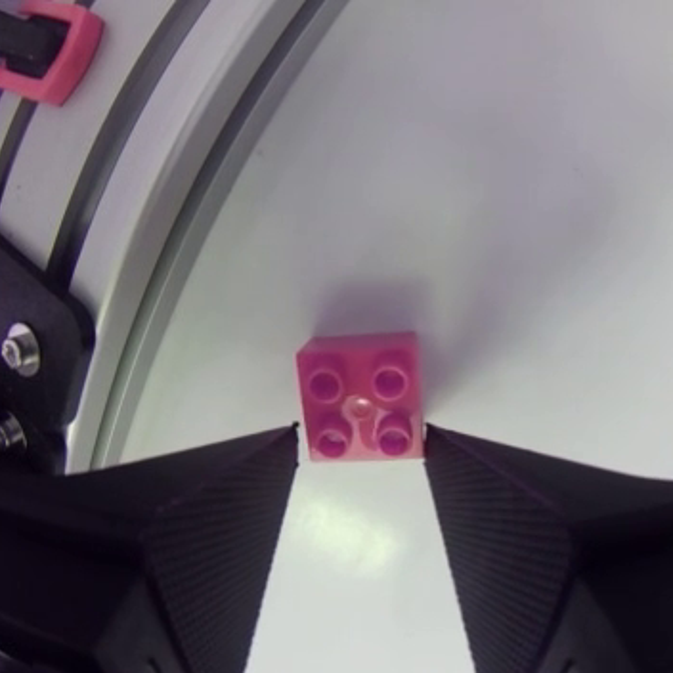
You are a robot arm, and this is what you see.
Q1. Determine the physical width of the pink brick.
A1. About 3.5 cm.

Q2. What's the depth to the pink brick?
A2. About 13.0 cm.

